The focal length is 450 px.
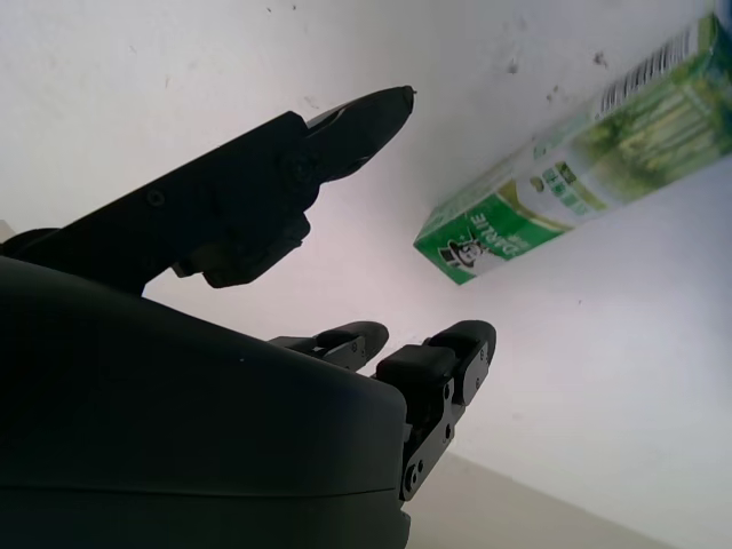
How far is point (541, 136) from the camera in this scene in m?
0.161

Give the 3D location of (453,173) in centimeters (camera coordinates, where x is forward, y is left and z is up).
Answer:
(18.9, -3.3, 4.3)

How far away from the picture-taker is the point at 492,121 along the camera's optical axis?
0.165 meters

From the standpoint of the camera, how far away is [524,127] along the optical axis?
0.162 m

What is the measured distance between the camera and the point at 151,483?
0.054 m

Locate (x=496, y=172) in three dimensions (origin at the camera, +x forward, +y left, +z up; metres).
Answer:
(0.174, -0.047, 0.040)

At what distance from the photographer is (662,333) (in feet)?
0.647

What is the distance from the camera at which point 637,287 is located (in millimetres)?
186

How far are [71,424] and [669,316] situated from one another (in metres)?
0.212

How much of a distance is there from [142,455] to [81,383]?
0.011 meters

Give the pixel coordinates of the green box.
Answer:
[572,184]

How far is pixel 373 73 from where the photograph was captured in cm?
17.5

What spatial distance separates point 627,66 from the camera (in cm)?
13.7
